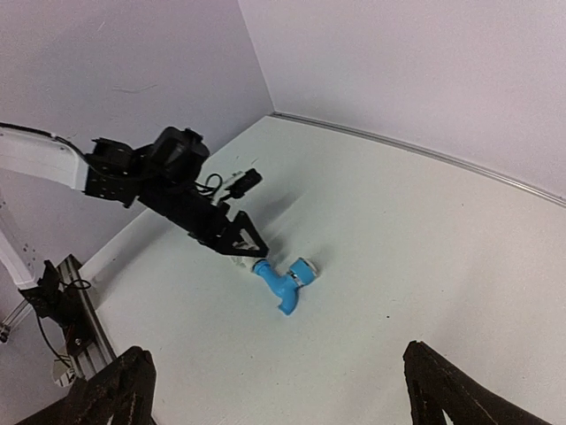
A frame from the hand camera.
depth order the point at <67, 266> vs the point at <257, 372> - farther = point at <67, 266>
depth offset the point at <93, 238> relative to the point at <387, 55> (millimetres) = 147
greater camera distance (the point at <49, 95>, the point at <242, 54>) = point at <242, 54>
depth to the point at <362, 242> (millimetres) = 493
